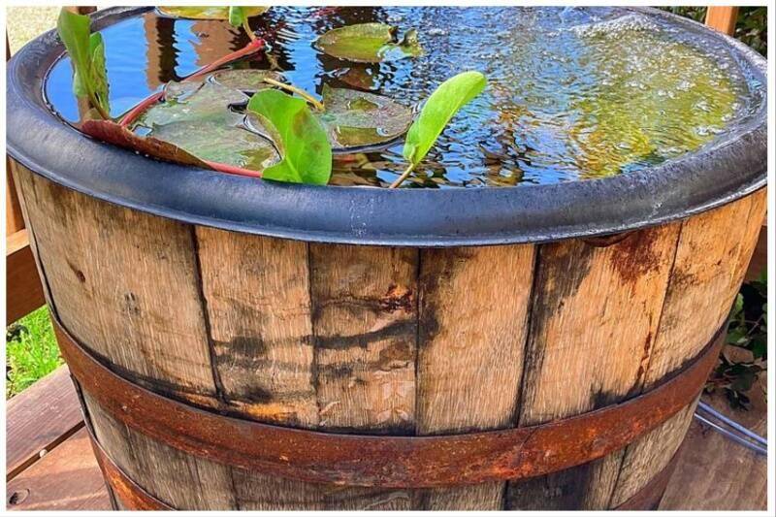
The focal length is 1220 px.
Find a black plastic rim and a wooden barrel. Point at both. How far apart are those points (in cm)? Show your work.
Black plastic rim: pixel (379, 206), depth ≈ 99.9 cm
Wooden barrel: pixel (381, 358), depth ≈ 107.9 cm
Offset in the image plane ≈ 13.1 cm
Depth offset = 107.9 − 99.9 = 8.0 cm
Distance = √(offset in the image plane² + depth offset²) = √(13.1² + 8.0²) = 15.3 cm
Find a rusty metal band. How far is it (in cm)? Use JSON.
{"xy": [389, 448], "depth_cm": 113.3}
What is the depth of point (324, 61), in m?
1.381
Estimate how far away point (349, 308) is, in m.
1.051
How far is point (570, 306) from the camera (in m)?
1.071
